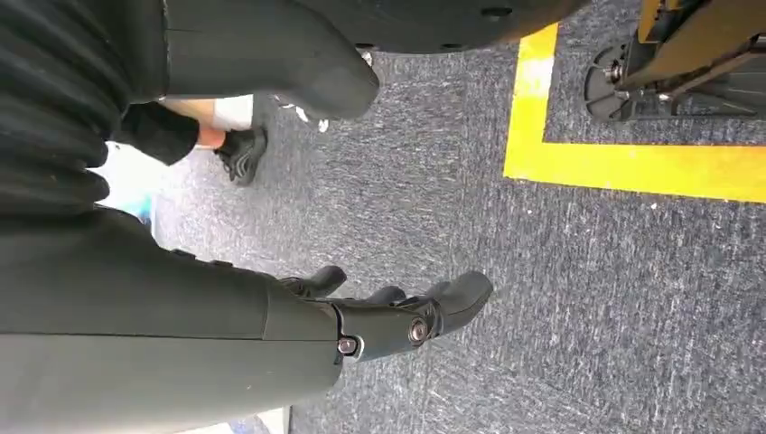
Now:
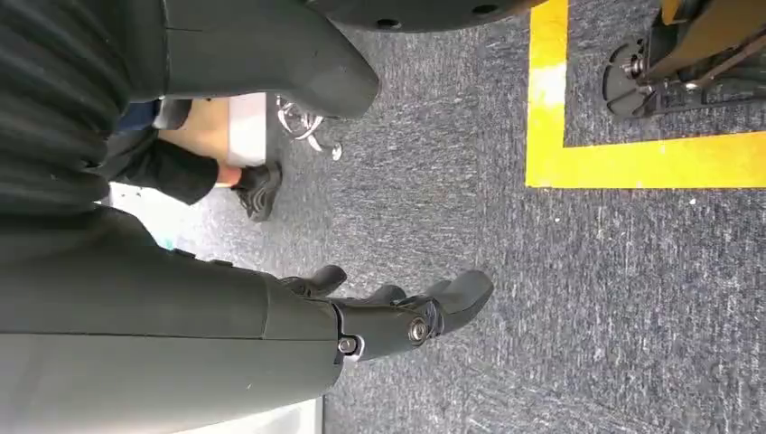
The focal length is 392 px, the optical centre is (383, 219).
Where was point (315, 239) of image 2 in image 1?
[297, 208]
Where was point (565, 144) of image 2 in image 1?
[545, 139]
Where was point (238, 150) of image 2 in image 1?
[224, 113]
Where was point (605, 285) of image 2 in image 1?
[567, 277]
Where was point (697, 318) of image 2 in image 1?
[644, 314]
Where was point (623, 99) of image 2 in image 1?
[602, 102]
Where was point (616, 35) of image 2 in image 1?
[603, 37]
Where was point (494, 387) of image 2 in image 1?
[456, 363]
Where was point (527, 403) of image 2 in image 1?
[485, 380]
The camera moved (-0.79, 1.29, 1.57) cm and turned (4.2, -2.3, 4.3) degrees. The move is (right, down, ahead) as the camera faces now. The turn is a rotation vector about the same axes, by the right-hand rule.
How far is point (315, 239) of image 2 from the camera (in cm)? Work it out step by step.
In image 1: (297, 208)
Lens distortion: small
Without the rotation = (297, 208) rotated by (-4.2, 2.3, -4.3) degrees = (314, 243)
Shift in y = 243 - 239 = 4 px, too small to triangulate
Estimated depth ≈ 106.7 cm
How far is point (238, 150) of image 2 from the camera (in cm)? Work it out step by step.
In image 1: (224, 113)
Lens distortion: small
Without the rotation = (224, 113) rotated by (-4.2, 2.3, -4.3) degrees = (238, 156)
Shift in y = 156 - 150 = 6 px, too small to triangulate
Estimated depth ≈ 136.9 cm
